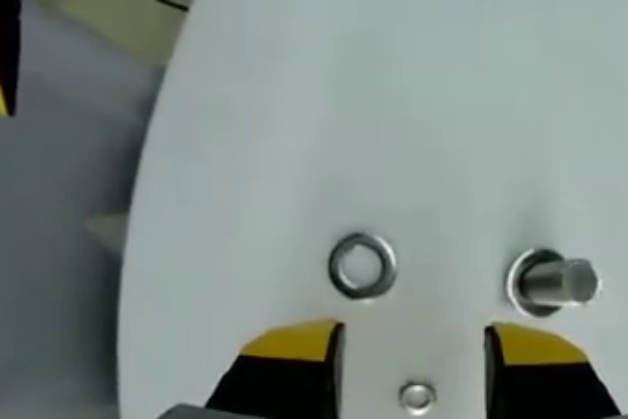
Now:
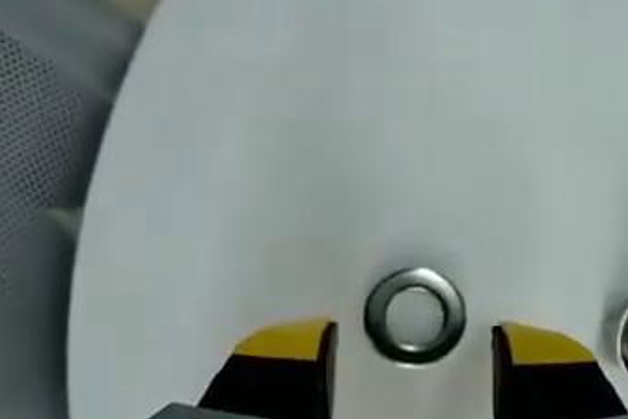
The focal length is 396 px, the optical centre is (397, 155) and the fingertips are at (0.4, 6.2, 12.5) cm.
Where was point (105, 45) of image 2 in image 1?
[129, 86]
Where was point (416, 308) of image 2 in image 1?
[361, 259]
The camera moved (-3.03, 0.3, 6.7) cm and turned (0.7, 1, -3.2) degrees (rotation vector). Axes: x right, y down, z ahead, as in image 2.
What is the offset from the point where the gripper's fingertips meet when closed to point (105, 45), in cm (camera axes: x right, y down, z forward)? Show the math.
Match in image 1: (129, 86)
Lens distortion: too large to triangulate
Depth ≈ 16.3 cm
Right of the camera ≈ -15.6 cm
Down from the camera ≈ -5.9 cm
Offset = (right, down, depth) - fingertips = (-15.6, -5.9, 16.3) - (0.4, 6.2, 12.5) = (-16.0, -12.1, 3.8) cm
If I closed now, would that point be between the fingertips? no
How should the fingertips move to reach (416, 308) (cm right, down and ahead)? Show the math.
Match in image 1: (361, 259)
Lens distortion: small
Corrected for the turn = (361, 259) rotated by (-0.7, -1, 3.2) degrees = (348, 262)
Disparity in x = 348 - 416 = -68 px
Pixels from centre = 348 - 397 = -49 px
Depth = (focal length · move right - pixels from centre · move ahead) / disparity = (396 · (-3.03) - (-49) · 6.7) / (-68) = (-1199.88 - (-328.3)) / (-68) = -871.58 / (-68) = 12.8 cm
Right of the camera ≈ 0.7 cm
Down from the camera ≈ 5.2 cm
Offset = (right, down, depth) - fingertips = (0.7, 5.2, 12.8) - (0.4, 6.2, 12.5) = (0.3, -1.0, 0.3) cm
If I closed now, would that point be between the fingertips? yes
